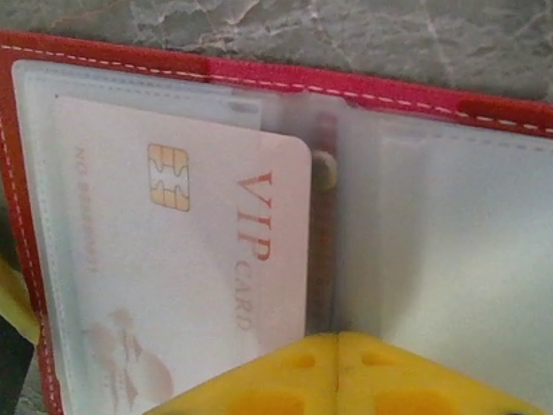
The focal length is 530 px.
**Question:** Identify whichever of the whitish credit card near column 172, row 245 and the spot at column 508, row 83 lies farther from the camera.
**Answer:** The farther one is the whitish credit card near column 172, row 245.

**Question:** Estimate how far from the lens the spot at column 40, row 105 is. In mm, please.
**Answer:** 116 millimetres, roughly.

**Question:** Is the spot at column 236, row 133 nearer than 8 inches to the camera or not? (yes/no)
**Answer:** yes

